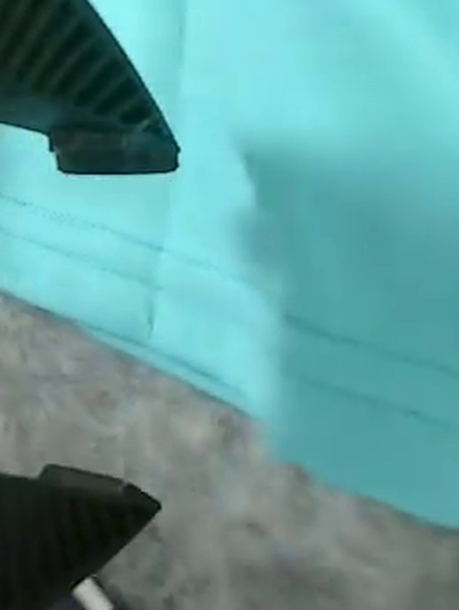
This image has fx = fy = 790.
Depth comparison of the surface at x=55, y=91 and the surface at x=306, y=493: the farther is the surface at x=306, y=493.
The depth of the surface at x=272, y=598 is 14.1 cm.
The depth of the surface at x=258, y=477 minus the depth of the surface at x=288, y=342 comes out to 2.1 cm.
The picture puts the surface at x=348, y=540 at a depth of 13.1 cm.
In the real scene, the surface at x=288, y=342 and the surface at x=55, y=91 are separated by 5.0 cm, point to point.
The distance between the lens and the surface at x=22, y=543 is 9.8 cm.
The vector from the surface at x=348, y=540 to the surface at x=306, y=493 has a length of 1.0 cm.
